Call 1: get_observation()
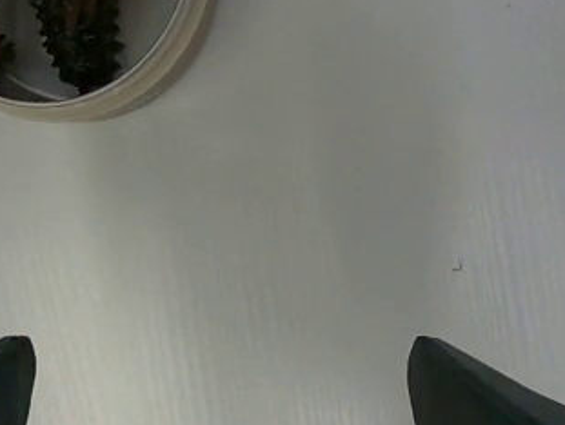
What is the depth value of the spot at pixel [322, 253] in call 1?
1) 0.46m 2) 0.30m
2
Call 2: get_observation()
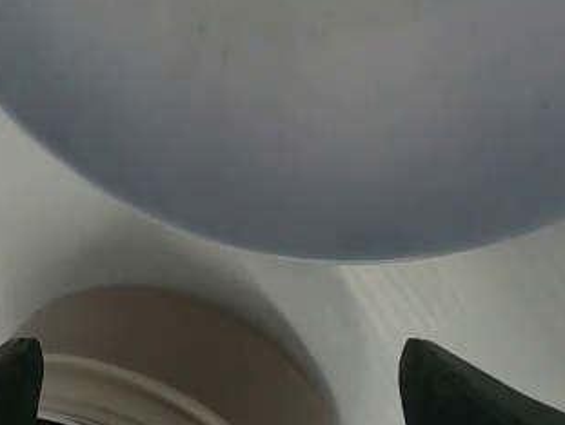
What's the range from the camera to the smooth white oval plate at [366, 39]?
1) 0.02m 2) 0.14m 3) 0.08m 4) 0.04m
2
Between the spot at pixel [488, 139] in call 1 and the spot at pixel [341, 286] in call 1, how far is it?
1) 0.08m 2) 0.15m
1
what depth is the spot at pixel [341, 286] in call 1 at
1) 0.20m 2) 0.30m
2
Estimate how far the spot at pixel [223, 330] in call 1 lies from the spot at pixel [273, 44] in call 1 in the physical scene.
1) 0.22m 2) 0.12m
2
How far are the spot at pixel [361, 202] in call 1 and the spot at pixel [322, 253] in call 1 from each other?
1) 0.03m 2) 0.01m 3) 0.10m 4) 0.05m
1
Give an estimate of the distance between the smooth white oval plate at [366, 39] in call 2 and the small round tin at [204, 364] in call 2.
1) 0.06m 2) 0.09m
2
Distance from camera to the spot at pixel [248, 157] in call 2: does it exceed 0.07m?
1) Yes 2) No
1
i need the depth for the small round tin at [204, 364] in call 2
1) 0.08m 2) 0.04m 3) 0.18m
3
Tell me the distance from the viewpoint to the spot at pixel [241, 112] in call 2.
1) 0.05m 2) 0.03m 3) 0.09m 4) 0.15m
4
